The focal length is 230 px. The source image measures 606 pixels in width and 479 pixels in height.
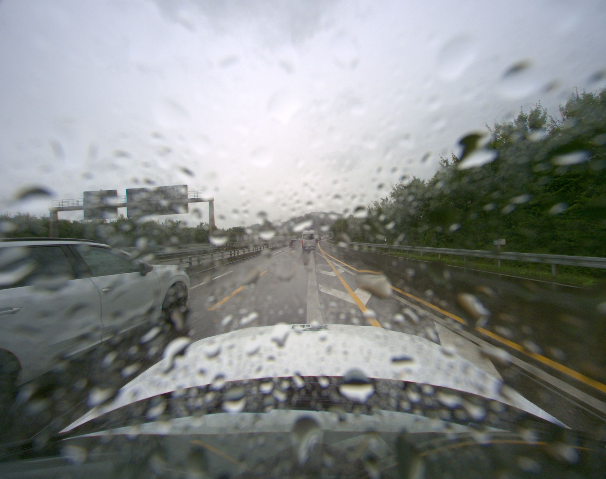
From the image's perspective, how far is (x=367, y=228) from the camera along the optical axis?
4031cm

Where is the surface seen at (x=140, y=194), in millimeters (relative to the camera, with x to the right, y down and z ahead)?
(-24873, -6474, 33808)

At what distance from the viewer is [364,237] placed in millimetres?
41483

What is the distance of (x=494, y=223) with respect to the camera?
44.7 feet

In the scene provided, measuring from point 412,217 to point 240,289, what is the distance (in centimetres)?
2173

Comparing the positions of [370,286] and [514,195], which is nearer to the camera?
[370,286]

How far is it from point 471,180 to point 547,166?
3437 millimetres

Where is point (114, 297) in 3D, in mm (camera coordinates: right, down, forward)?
(-2472, 756, 2914)

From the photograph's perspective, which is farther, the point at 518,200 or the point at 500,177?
the point at 500,177

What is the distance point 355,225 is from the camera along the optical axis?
170 feet

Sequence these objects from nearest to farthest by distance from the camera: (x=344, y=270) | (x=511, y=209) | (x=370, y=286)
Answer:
(x=370, y=286)
(x=344, y=270)
(x=511, y=209)

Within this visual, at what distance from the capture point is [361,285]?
23.5 ft

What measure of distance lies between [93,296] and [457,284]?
20.0 metres

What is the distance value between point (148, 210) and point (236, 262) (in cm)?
2645

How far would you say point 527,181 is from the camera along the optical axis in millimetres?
12484

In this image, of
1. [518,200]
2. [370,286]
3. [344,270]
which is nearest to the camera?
[370,286]

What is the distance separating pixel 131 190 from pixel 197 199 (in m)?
10.5

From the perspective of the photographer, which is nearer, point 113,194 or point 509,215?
point 509,215

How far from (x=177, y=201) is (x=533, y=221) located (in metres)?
36.7

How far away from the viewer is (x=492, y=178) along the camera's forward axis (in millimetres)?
14294

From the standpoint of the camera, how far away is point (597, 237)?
29.7 ft

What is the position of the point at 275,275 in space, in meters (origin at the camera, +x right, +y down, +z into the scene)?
(-1.35, 1.56, 9.58)

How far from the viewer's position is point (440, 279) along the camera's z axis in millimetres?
18789
